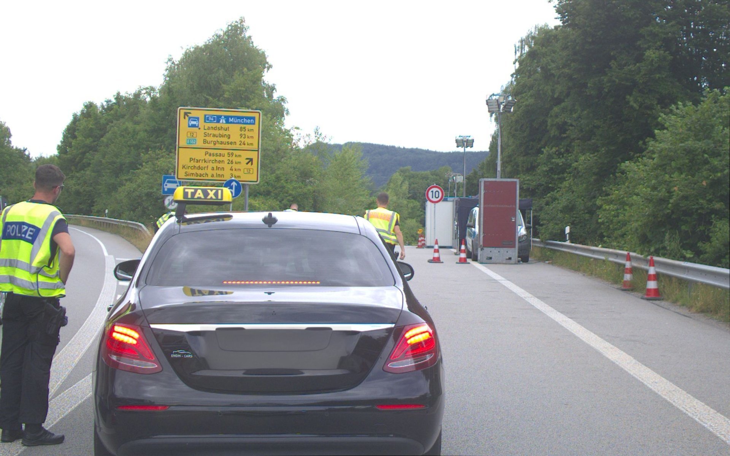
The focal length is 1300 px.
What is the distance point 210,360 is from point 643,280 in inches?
846

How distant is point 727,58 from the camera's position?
132 feet

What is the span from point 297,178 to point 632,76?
23.5 metres

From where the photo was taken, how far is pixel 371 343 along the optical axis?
20.1 ft

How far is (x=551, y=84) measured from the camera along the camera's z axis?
59.7 m

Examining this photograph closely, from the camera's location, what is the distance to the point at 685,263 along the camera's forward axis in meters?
22.7

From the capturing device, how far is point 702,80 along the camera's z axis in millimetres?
43509

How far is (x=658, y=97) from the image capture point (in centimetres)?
4023

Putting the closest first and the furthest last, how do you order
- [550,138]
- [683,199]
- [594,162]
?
[683,199] < [594,162] < [550,138]

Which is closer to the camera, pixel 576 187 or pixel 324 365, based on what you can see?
pixel 324 365

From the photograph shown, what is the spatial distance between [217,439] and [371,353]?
0.82 meters

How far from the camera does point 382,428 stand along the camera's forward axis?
6021 millimetres

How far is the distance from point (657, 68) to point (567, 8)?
4.99 meters

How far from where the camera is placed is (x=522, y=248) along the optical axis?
136ft

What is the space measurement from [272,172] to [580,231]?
14.8 m

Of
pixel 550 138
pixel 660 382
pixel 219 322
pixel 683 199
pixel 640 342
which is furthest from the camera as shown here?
pixel 550 138

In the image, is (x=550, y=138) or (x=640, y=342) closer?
(x=640, y=342)

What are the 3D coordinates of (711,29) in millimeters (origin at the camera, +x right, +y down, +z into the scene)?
(11130, -6152, 41548)

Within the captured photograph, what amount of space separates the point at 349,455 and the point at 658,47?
118 feet

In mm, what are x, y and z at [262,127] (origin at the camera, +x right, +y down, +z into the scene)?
(-3986, -3792, 51986)

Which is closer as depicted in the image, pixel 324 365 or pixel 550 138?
pixel 324 365

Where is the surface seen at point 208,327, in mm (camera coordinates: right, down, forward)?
(-716, 481, 6062)

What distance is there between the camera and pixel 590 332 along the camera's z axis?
1663cm
